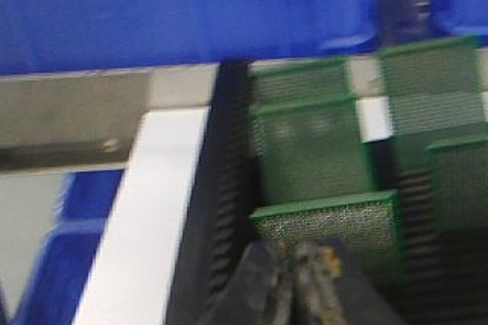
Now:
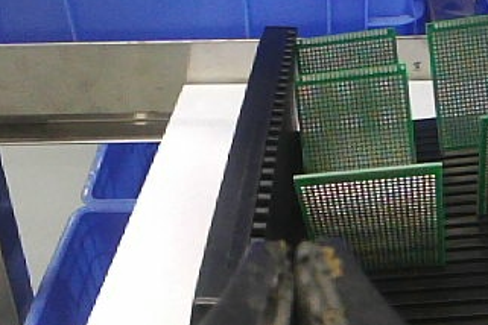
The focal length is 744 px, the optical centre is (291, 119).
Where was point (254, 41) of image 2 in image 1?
[212, 69]
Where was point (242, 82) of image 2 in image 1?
[203, 107]
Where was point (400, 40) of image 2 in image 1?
[354, 61]
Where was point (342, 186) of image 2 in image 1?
[301, 216]
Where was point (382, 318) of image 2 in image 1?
on the gripper
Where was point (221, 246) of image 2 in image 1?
[187, 289]
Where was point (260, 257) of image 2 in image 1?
on the gripper
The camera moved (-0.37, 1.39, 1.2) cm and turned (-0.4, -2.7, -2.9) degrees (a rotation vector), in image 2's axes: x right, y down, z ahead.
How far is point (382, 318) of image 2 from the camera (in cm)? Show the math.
In image 1: it moves with the camera, so can't triangulate
Depth by eye ≈ 9.0 cm
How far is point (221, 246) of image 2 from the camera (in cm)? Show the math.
In image 1: (187, 289)
Lens distortion: small
With the camera's turn undone = (187, 289) rotated by (0.4, 2.7, 2.9) degrees = (214, 278)
Parallax in y = 278 - 246 = 32 px
Pixels from centre = 278 - 119 = 159 px
Depth = (focal length · move down - pixels from centre · move ahead) / parallax = (744 · 1.39 - 159 · 1.2) / 32 = (1034.16 - 190.8) / 32 = 843.36 / 32 = 26.4 cm
